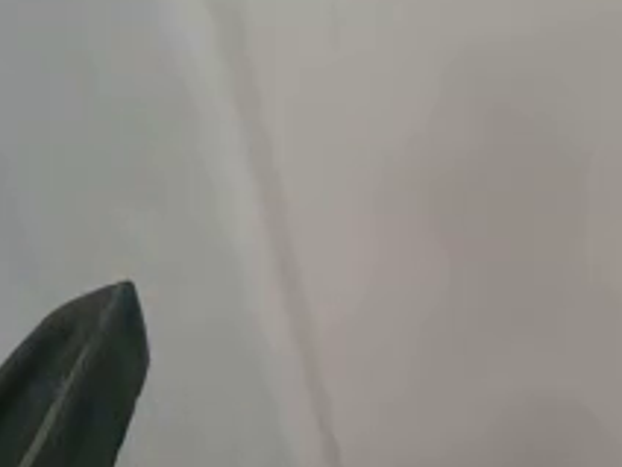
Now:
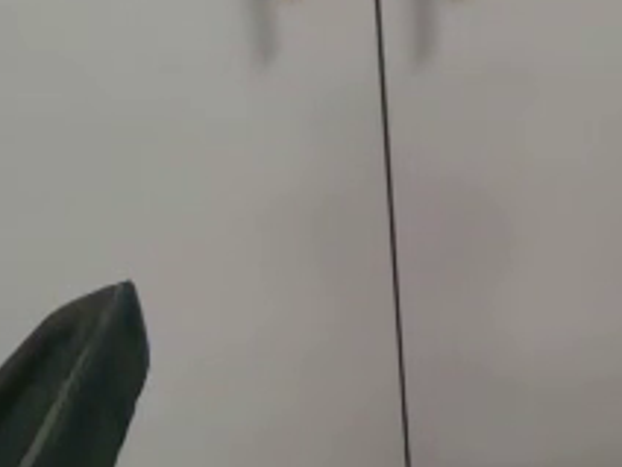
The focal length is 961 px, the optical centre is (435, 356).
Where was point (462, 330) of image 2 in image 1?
out of view
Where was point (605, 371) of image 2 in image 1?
out of view
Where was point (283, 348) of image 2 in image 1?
out of view
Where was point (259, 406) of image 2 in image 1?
out of view
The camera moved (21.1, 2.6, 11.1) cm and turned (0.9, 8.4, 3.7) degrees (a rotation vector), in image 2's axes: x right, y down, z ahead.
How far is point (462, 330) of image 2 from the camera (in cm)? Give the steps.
In image 1: out of view, so can't triangulate
Depth by eye ~ 61.6 cm
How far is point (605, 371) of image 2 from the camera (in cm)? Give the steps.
In image 1: out of view, so can't triangulate
Depth by eye ~ 64.3 cm
